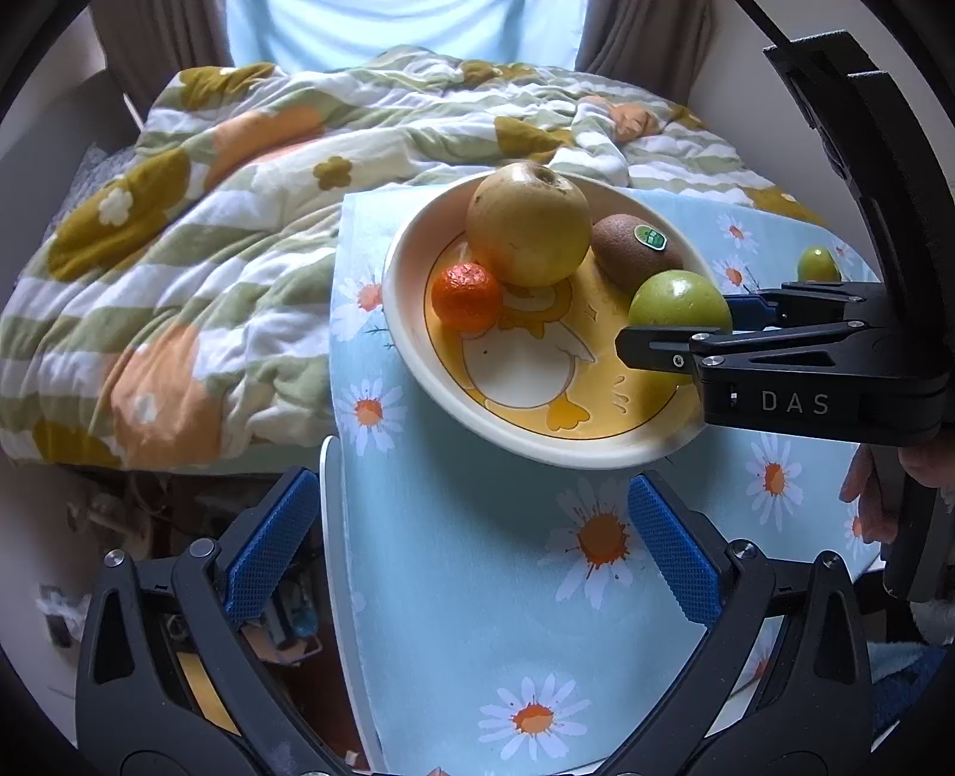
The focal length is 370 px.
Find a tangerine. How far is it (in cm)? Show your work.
Location: (467, 296)
Edge pixels: (430, 297), (502, 297)
Apparent size = 502 - 430 = 72 px
True size ≈ 3.5 cm
Distance = focal length × true size / apparent size = 370 × 3.5 / 72 = 18.0 cm
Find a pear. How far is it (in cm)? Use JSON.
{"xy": [529, 224], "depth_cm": 16.9}
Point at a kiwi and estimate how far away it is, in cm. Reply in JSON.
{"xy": [636, 245], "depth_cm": 19.1}
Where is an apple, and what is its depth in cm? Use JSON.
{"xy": [679, 299], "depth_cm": 14.8}
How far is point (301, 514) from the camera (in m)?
0.093
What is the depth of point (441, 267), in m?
0.212
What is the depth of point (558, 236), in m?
0.173
